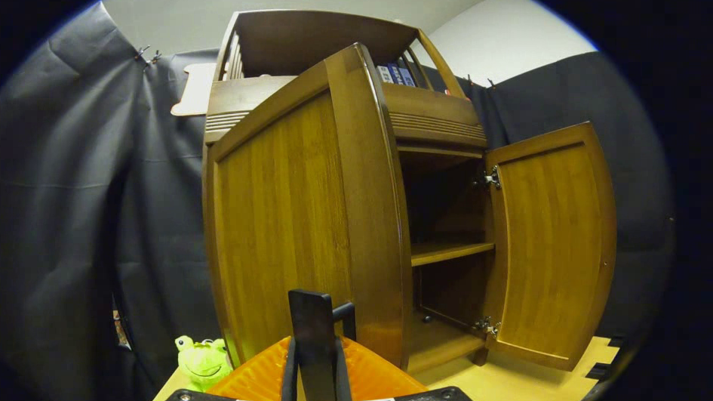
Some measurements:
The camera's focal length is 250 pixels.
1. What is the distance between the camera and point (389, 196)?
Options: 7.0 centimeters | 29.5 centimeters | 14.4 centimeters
14.4 centimeters
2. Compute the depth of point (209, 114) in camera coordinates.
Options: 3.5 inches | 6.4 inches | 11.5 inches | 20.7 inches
11.5 inches
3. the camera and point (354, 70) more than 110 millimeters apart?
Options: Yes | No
Yes
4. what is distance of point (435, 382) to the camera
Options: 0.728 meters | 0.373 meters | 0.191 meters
0.373 meters
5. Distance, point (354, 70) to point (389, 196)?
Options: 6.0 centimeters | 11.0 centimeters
11.0 centimeters
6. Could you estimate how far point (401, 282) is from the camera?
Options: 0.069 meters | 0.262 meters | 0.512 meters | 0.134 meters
0.134 meters
